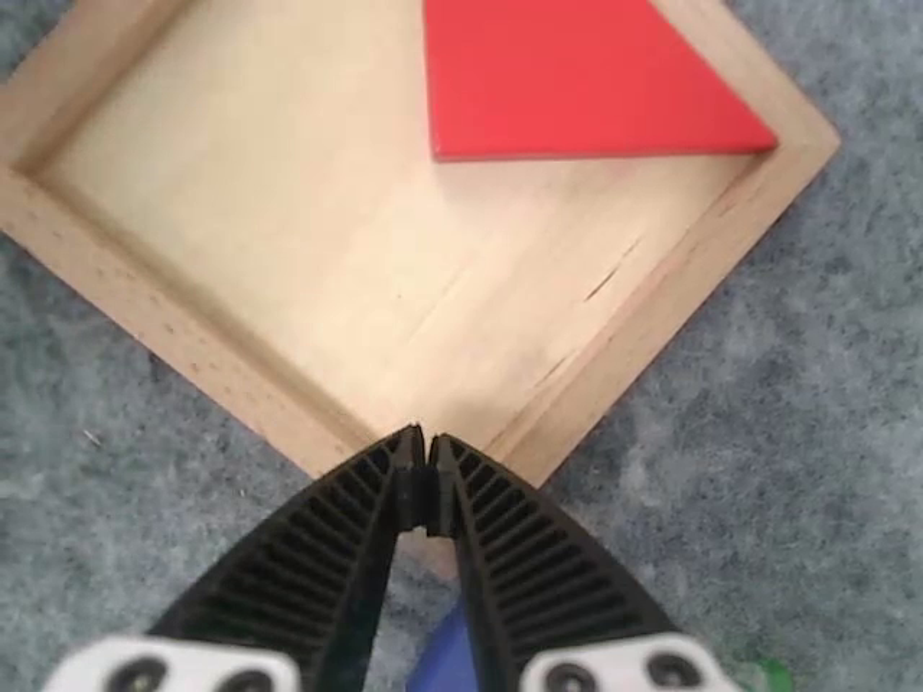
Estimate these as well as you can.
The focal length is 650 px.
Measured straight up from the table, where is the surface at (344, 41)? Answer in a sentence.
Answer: Measured up from the table, the surface at (344, 41) is at 0.0 inches.
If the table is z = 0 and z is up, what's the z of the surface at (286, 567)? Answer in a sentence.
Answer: Relative to the table, the height of the surface at (286, 567) is 1.9 inches.
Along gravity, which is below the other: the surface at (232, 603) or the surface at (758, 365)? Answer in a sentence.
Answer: Of the surface at (232, 603) and the surface at (758, 365), the surface at (758, 365) is lower.
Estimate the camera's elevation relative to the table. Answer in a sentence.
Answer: The camera is 5.3 inches above the table.
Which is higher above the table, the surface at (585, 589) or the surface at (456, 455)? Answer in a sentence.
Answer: The one that's higher is the surface at (585, 589).
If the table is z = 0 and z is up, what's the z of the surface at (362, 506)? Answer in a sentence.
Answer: The surface at (362, 506) is 1.2 inches above the table.
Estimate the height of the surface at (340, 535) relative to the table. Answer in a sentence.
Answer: The surface at (340, 535) is 1.6 inches above the table.
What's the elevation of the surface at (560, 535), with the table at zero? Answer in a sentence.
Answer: The surface at (560, 535) is 1.8 inches above the table.
